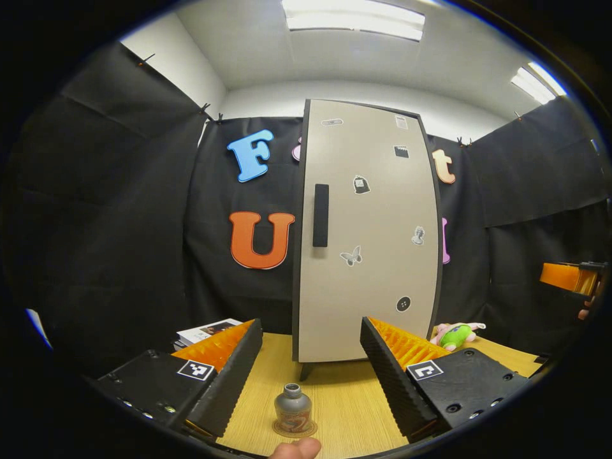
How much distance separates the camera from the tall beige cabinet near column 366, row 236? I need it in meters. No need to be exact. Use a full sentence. From the lens, the tall beige cabinet near column 366, row 236 is about 0.44 m away.
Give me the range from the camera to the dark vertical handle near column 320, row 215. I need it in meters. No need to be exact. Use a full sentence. The distance between the lens and the dark vertical handle near column 320, row 215 is 0.44 m.
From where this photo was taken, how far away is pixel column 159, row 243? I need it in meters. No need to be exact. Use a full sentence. The scene depth at pixel column 159, row 243 is 0.70 m.
